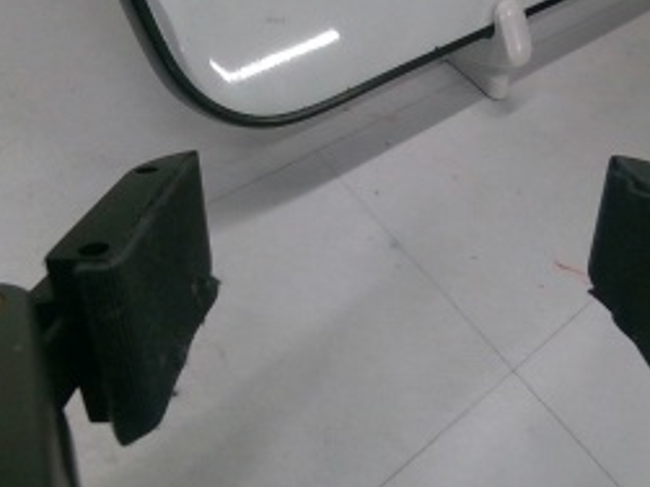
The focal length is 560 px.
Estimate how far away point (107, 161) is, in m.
0.171
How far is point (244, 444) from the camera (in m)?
0.134
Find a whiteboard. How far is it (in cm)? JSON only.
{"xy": [288, 16], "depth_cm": 14.9}
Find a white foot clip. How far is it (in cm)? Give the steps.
Location: (488, 60)
Endpoints: (472, 82), (527, 21)
Size in the image = √((527 − 472)² + (82 − 21)²) = 82 px
Real size ≈ 2.9 cm
Depth = focal length × real size ÷ size in the image = 560 × 2.9 ÷ 82 = 19.8 cm
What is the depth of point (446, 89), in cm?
21.1
